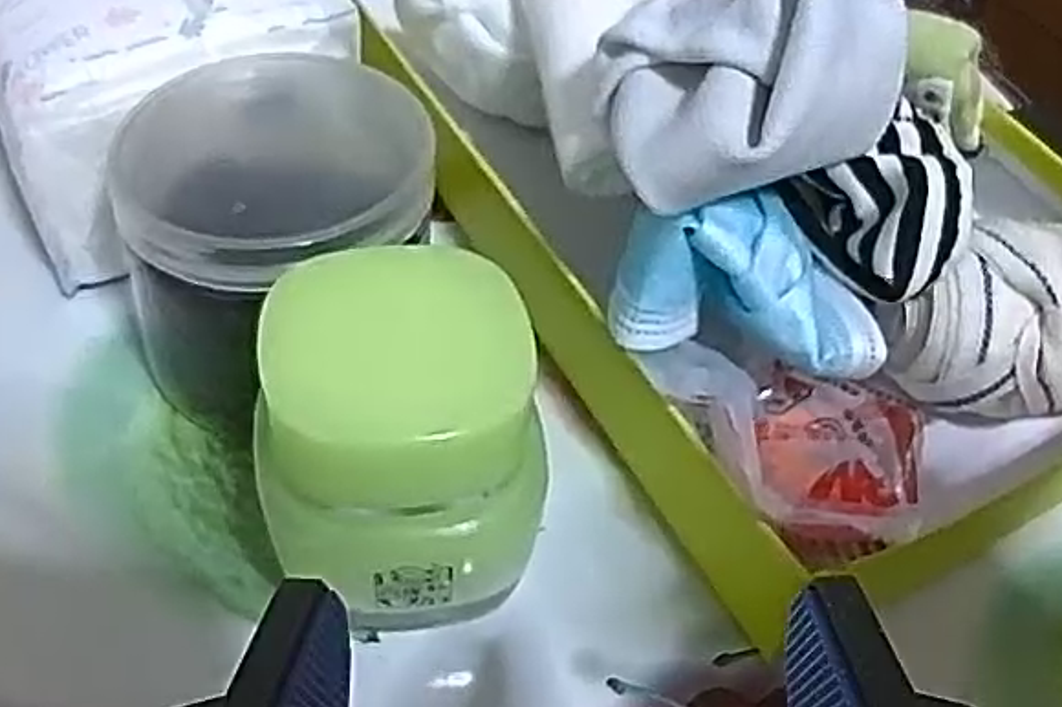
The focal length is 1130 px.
Do you know how wide the green-lidded jar seen at <396, 354> is?
Close to 4.7 cm.
distance camera the green-lidded jar seen at <396, 354>
About 18.7 cm.
What length does the green-lidded jar seen at <396, 354> have?
It's 7.0 cm long.
